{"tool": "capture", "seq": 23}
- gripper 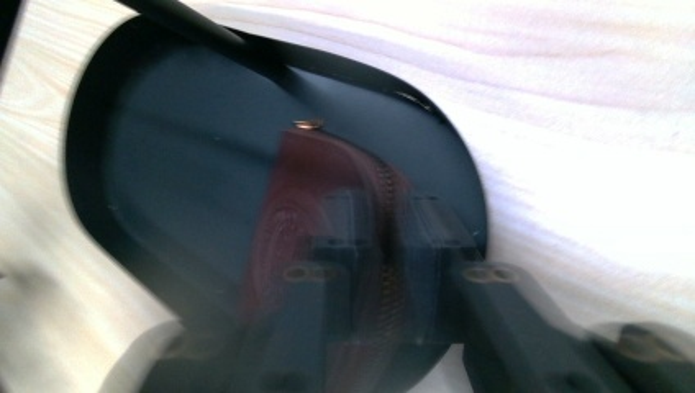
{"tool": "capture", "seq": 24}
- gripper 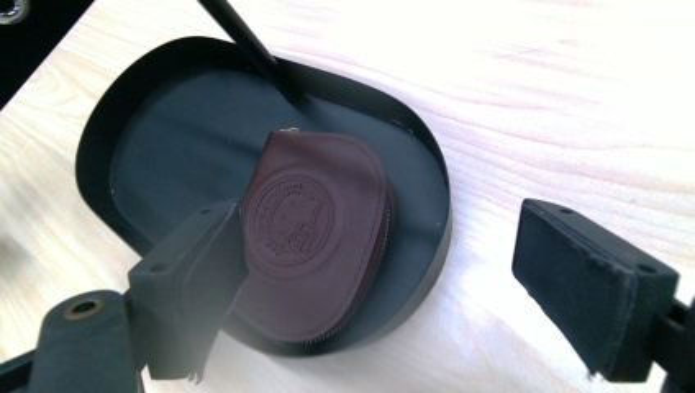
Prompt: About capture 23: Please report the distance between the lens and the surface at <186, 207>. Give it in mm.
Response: About 232 millimeters.

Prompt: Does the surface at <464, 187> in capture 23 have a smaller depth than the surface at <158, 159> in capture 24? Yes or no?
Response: Yes.

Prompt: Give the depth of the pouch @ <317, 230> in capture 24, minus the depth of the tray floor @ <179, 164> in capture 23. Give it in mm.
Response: -61 millimeters.

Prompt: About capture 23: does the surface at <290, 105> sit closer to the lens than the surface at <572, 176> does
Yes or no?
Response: No.

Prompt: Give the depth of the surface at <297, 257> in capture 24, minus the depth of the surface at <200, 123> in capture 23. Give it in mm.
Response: -55 millimeters.

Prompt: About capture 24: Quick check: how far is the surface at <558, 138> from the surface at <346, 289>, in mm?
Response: About 136 millimeters.

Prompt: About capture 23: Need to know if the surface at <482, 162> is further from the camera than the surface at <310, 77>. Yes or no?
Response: No.

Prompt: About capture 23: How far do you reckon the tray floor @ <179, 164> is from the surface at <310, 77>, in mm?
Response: About 110 millimeters.

